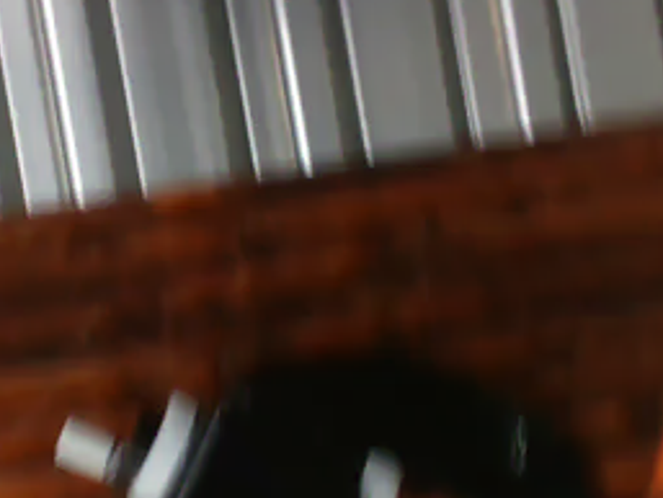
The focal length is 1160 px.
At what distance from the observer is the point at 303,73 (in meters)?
0.406

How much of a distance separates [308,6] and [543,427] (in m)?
0.164

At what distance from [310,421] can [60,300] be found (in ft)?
0.304

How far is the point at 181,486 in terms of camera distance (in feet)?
1.025

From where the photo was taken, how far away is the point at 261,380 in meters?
0.390

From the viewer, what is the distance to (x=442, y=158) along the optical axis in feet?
1.355

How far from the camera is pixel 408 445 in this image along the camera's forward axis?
1.262 feet

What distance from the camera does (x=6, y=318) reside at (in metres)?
0.379

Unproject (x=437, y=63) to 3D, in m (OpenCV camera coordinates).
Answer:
(0.036, -0.064, 0.415)

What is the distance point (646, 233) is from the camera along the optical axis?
426 mm

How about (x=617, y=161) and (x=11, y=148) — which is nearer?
(x=11, y=148)

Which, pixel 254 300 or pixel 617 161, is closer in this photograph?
pixel 254 300

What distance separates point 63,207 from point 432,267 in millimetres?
128

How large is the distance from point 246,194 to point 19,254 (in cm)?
8.0

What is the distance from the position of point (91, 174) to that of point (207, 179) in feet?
0.130

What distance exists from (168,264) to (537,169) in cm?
13.3

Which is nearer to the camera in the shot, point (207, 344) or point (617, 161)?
point (207, 344)

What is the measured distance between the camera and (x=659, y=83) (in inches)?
16.95

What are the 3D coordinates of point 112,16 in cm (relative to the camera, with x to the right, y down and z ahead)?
(-7.4, -7.9, 39.4)

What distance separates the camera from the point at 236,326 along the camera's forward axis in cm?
39.4

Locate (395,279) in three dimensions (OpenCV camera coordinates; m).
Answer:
(0.022, 0.011, 0.406)
